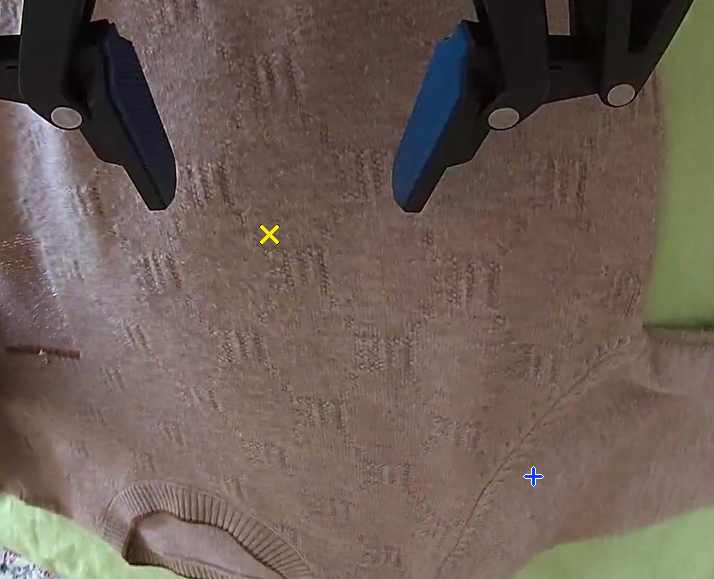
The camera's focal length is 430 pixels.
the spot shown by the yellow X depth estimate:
160 mm.
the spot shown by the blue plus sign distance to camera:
187 mm.
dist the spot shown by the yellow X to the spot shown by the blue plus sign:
168 mm.
